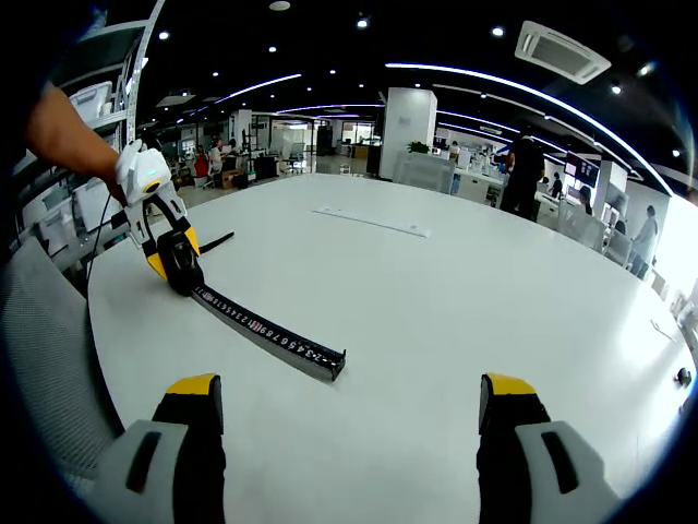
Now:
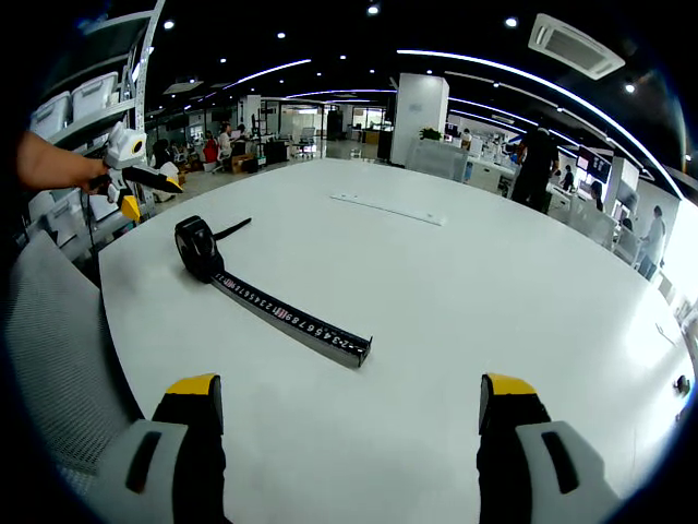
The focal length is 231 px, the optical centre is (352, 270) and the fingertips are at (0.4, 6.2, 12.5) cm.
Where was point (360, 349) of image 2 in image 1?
[334, 363]
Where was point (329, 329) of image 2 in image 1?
[303, 342]
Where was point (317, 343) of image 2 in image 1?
[290, 356]
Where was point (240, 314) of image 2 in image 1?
[218, 327]
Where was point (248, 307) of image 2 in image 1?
[224, 320]
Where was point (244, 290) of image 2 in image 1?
[222, 304]
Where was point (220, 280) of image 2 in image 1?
[200, 293]
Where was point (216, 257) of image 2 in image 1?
[196, 270]
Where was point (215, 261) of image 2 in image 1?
[195, 274]
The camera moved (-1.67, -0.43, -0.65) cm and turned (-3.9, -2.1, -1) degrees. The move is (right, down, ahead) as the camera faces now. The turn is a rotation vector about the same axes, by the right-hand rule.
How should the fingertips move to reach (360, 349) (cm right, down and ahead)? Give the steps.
Match in image 1: (334, 363)
Lens distortion: small
Without the rotation = (334, 363) rotated by (3.9, 2.1, 1) degrees = (341, 345)
Disparity in x = 341 - 360 = -19 px
Pixels from centre = 341 - 352 = -11 px
Depth = (focal length * move right - pixels from centre * move ahead) / disparity = (231 * (-1.67) - (-11) * (-0.65)) / (-19) = (-385.77 - 7.15) / (-19) = -392.92 / (-19) = 20.7 cm
Right of the camera: about 0.8 cm
Down from the camera: about 7.4 cm
Offset = (right, down, depth) - fingertips = (0.8, 7.4, 20.7) - (0.4, 6.2, 12.5) = (0.4, 1.2, 8.2) cm
Is that point where the fingertips would close? no
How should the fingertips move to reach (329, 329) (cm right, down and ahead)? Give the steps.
Match in image 1: (303, 342)
Lens distortion: too large to triangulate
Depth: about 22.4 cm
Right of the camera = (x - centre x) * depth / focal length = (329 - 352) * 22.4 / 231 = -2.2 cm
Down from the camera = (y - centre y) * depth / focal length = (329 - 270) * 22.4 / 231 = 5.7 cm
Offset = (right, down, depth) - fingertips = (-2.2, 5.7, 22.4) - (0.4, 6.2, 12.5) = (-2.6, -0.5, 9.9) cm
Is that point where the fingertips would close? no
